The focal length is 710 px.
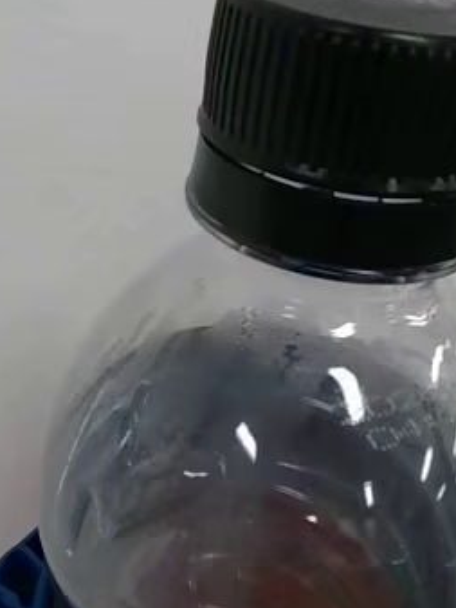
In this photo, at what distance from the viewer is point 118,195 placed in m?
0.196

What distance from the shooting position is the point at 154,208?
20.3 cm

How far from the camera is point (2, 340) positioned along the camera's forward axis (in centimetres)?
19.7

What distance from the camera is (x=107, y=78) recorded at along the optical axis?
0.180 m

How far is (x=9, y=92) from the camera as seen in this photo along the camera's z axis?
17.0cm

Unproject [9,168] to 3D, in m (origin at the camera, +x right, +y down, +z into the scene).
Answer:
(-0.053, -0.033, 0.178)

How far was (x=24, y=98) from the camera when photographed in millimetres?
172

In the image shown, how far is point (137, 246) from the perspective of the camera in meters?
0.205

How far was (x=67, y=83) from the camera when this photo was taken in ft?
0.577

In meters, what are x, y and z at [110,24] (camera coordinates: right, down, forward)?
(-0.028, -0.068, 0.175)

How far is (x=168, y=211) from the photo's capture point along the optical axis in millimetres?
206
